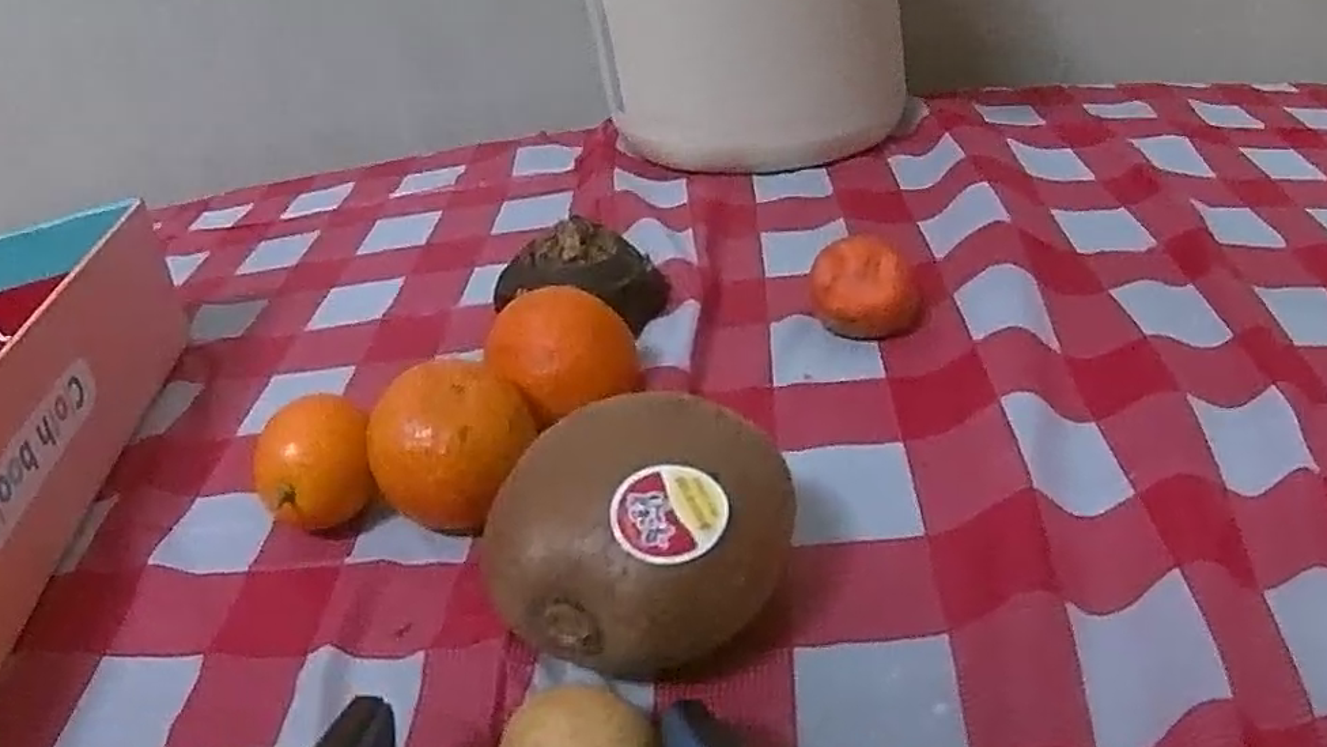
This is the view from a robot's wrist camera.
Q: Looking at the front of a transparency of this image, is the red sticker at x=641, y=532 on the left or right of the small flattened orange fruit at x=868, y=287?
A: left
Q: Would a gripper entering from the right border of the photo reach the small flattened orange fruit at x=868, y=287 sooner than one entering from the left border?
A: yes
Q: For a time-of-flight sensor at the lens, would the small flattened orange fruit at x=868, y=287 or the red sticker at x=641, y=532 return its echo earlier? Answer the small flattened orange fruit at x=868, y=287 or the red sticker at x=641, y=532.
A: the red sticker
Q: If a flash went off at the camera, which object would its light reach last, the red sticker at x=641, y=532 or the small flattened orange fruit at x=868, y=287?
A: the small flattened orange fruit
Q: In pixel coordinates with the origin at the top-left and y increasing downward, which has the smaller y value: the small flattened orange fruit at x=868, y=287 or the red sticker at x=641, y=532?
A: the small flattened orange fruit
